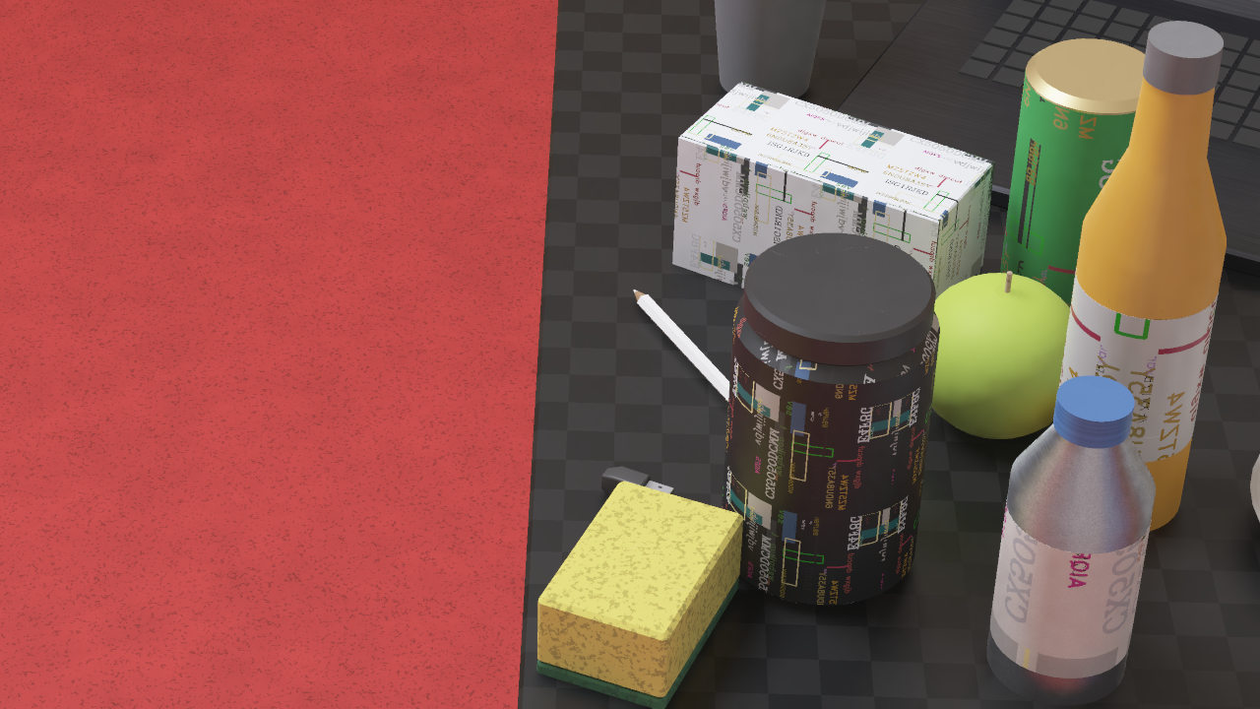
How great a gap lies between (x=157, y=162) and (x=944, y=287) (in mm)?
1888

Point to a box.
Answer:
(821, 184)

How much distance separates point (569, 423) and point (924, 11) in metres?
0.420

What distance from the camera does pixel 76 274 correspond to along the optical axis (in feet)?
9.721

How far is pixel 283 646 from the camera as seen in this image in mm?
2515

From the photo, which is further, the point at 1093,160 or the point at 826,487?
the point at 1093,160

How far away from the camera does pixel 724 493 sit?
1238 mm

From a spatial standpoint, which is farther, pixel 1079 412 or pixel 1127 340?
pixel 1127 340

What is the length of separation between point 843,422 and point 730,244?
0.849 ft

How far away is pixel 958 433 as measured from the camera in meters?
1.332

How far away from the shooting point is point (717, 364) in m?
1.370

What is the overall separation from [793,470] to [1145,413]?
0.532 feet

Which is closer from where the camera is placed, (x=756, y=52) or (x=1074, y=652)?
(x=1074, y=652)

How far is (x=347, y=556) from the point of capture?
102.93 inches

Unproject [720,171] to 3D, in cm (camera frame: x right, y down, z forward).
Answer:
(4.3, -8.7, 139.1)

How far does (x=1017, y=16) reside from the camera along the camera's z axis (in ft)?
5.338

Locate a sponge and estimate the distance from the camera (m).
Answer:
(639, 595), 1.172 m

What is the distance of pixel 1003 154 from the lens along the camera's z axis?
1.508 meters

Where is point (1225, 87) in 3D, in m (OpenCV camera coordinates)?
(0.320, -0.144, 1.570)
